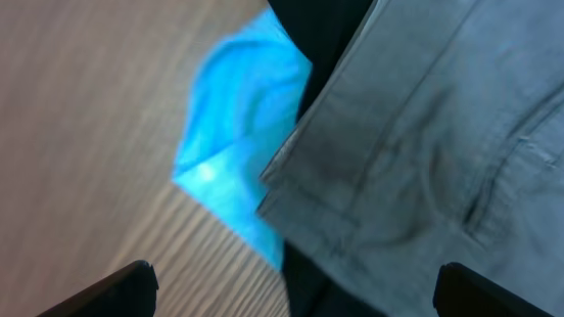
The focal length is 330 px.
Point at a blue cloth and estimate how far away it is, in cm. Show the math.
Position in the image: (239, 119)
Endpoints: (226, 225), (257, 17)
Span in the image = √((257 − 226)² + (225 − 17)²) = 210 px
Actual span ≈ 12.6 cm
Distance from the camera = focal length × actual span / span in the image = 330 × 12.6 / 210 = 19.8 cm
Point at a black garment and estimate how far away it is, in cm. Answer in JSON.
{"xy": [323, 16], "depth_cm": 18.5}
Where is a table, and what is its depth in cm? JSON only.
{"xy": [74, 129], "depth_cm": 21.2}
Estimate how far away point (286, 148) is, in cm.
19.3
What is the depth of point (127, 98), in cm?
20.9
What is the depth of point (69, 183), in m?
0.217
